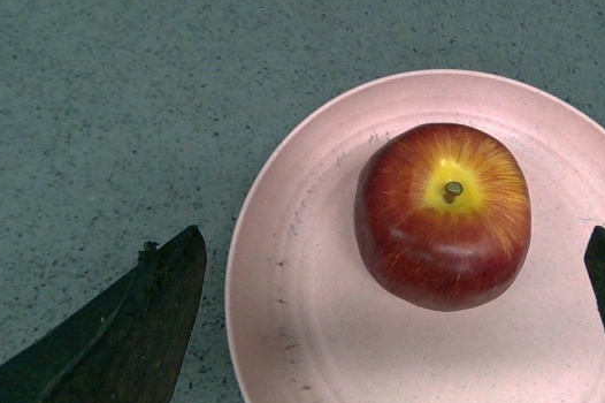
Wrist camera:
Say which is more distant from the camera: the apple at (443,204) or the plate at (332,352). plate
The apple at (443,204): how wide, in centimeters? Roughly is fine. 7
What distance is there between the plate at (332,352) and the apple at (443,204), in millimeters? 95
